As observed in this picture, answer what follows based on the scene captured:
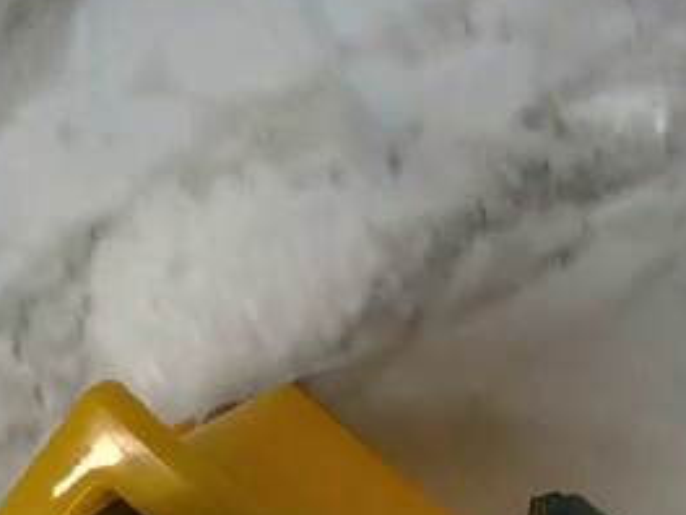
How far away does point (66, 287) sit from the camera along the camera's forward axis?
8.67 inches

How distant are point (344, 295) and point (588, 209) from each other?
50mm

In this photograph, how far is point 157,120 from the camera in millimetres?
213

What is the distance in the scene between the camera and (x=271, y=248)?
208 millimetres

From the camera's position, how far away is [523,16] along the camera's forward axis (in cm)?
19.3

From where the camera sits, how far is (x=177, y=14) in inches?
8.27

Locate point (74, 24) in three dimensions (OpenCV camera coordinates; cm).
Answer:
(-5.4, -4.6, 21.6)

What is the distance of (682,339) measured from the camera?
189mm

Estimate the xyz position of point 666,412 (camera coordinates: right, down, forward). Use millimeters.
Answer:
(62, 29, 190)

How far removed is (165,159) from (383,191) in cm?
4.6

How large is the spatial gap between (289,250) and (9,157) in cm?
6.4

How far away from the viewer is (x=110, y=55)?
0.214 m

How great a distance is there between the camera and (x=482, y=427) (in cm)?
19.9

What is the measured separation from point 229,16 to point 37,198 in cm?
5.6

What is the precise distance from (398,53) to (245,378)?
0.234 feet

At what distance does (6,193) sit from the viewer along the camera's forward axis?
222 millimetres

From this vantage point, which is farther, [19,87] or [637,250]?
[19,87]

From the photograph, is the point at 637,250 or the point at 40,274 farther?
the point at 40,274

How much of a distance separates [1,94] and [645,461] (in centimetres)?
15.1

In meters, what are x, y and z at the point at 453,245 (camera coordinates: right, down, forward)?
(0.021, -0.002, 0.199)

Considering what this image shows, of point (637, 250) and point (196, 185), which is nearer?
point (637, 250)
